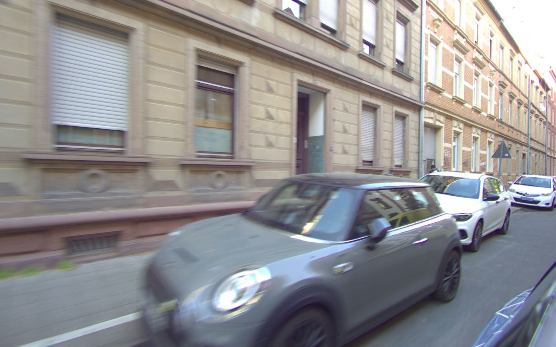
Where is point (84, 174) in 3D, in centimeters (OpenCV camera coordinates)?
(-279, 7, 423)

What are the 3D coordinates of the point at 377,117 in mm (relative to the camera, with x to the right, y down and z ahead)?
(3481, -1725, 9708)

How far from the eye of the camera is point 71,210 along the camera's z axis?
4.10m

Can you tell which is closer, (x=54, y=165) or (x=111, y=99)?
(x=54, y=165)

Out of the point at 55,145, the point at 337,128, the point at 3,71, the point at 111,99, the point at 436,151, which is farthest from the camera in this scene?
the point at 436,151

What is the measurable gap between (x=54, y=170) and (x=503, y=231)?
9751 mm

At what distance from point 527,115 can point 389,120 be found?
24644 mm

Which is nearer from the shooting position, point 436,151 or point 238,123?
point 238,123

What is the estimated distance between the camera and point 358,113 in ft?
28.8

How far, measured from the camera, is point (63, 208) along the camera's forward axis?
403cm

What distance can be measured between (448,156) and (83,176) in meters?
14.6

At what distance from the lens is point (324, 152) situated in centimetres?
799

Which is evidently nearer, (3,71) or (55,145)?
(3,71)

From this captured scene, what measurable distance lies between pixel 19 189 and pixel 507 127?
2705cm

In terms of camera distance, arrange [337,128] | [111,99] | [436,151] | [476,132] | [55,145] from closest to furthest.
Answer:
[55,145] < [111,99] < [337,128] < [436,151] < [476,132]

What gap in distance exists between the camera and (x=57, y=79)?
419 cm

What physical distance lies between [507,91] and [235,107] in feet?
77.2

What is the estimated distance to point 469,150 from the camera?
1561cm

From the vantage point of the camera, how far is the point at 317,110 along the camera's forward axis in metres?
8.24

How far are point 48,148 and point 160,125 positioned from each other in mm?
1597

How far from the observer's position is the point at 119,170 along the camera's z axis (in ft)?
15.0

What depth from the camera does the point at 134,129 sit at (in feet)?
15.5

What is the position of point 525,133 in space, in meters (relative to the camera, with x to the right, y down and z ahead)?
(21.85, -3.11, 25.05)
